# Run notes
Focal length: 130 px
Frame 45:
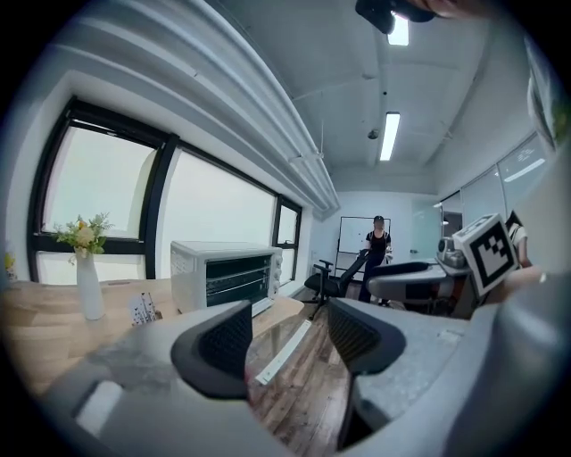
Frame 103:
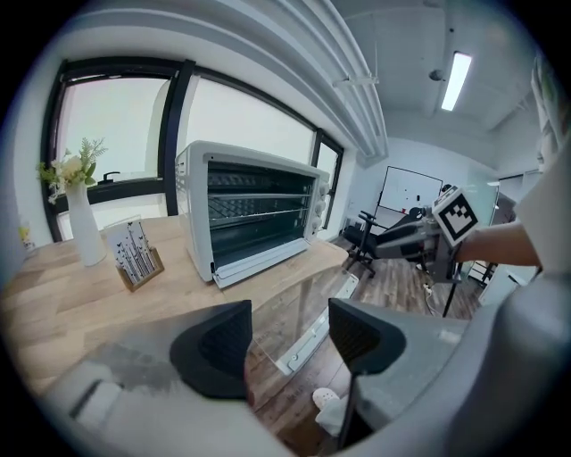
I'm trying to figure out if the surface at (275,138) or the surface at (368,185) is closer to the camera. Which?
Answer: The surface at (275,138).
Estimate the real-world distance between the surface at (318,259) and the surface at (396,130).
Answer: 3.58 meters.
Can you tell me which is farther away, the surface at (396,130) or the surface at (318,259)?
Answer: The surface at (396,130).
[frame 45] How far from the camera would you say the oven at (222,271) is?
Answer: 0.40 meters.
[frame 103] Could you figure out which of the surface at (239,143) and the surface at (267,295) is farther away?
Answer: The surface at (239,143).
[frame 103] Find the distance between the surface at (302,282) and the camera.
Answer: 0.32 meters.
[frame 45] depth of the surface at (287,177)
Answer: 1.87 meters.
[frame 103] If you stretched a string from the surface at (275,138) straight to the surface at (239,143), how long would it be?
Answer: 0.43 meters.
